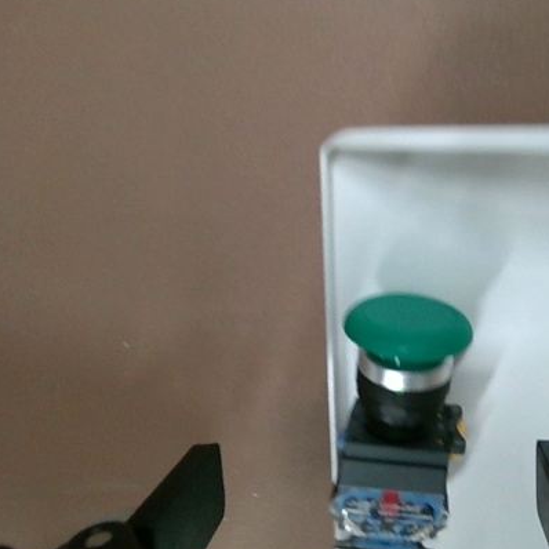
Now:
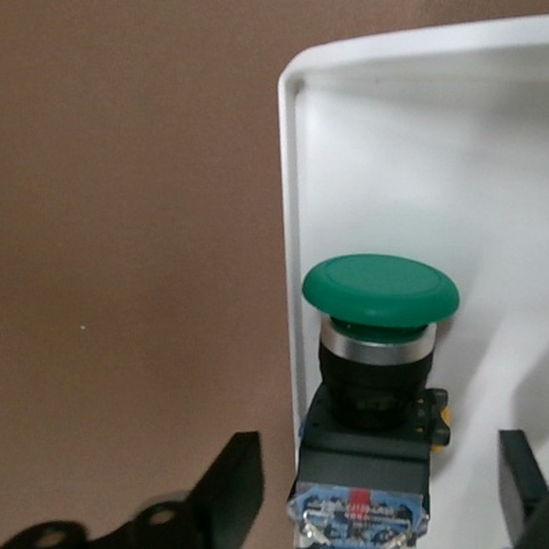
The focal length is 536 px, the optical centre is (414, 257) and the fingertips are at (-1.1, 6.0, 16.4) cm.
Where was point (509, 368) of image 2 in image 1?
[514, 386]
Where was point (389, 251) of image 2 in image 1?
[411, 290]
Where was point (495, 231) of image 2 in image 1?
[502, 269]
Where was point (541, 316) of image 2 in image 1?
[540, 343]
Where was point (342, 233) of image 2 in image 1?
[372, 275]
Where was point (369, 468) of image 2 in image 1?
[398, 473]
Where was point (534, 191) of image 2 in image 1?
[534, 236]
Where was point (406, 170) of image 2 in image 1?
[426, 219]
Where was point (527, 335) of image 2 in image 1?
[529, 359]
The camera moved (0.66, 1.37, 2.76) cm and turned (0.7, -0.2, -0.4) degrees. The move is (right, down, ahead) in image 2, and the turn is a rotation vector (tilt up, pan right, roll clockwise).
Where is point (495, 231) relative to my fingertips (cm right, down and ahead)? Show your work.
In image 1: (502, 269)
Lens distortion: small
Corrected for the turn = (502, 269) rotated by (-0.7, 0.2, 0.4) degrees = (504, 276)
Shift in y = 276 − 231 = 45 px
Pixels from centre = 276 − 257 = 19 px
Depth = (focal length × move down − pixels from centre × move ahead) ÷ shift = (536 × 1.37 − 19 × 2.76) ÷ 45 = (734.32 − 52.44) ÷ 45 = 681.88 ÷ 45 = 15.2 cm
Right of the camera = (x − centre x) × depth ÷ focal length = (495 − 414) × 15.2 ÷ 536 = 2.3 cm
Down from the camera = (y − centre y) × depth ÷ focal length = (231 − 257) × 15.2 ÷ 536 = -0.7 cm
Offset = (right, down, depth) − fingertips = (2.3, -0.7, 15.2) − (-1.1, 6.0, 16.4) = (3.4, -6.7, -1.2) cm
Between the fingers? no
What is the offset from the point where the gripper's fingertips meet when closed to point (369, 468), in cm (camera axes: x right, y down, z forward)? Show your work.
In image 1: (398, 473)
Lens distortion: small
Corrected for the turn = (398, 473) rotated by (-0.7, 0.2, 0.4) degrees = (398, 481)
Shift in x = 398 − 369 = 29 px
Pixels from centre = 398 − 414 = -16 px
Depth = (focal length × move right − pixels from centre × move ahead) ÷ shift = (536 × 0.66 − (-16) × 2.76) ÷ 29 = (353.76 − (-44.16)) ÷ 29 = 397.92 ÷ 29 = 13.7 cm
Right of the camera = (x − centre x) × depth ÷ focal length = (369 − 414) × 13.7 ÷ 536 = -1.2 cm
Down from the camera = (y − centre y) × depth ÷ focal length = (468 − 257) × 13.7 ÷ 536 = 5.4 cm
Offset = (right, down, depth) − fingertips = (-1.2, 5.4, 13.7) − (-1.1, 6.0, 16.4) = (-0.1, -0.6, -2.7) cm
Between the fingers? maybe
